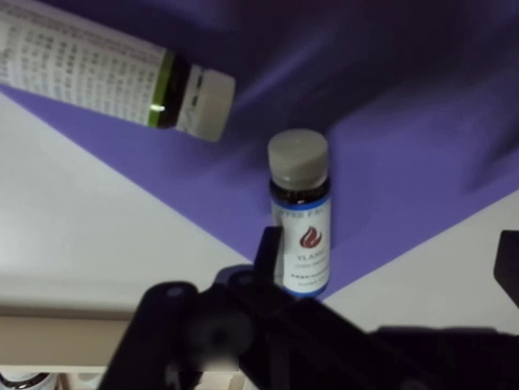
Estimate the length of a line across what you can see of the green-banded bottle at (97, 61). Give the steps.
True size ~ 2.5 cm
Endpoints: (84, 108), (108, 27)
Apparent size = sqrt((108 - 84)**2 + (108 - 27)**2) = 84 px
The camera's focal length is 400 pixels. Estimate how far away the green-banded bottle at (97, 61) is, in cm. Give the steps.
Depth = focal length * true size / apparent size = 400 * 2.5 / 84 = 11.9 cm
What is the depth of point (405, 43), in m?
0.142
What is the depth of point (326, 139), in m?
0.162
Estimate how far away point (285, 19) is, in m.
0.130
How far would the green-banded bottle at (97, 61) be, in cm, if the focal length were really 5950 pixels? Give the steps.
Depth = focal length * true size / apparent size = 5950 * 2.5 / 84 = 177.1 cm
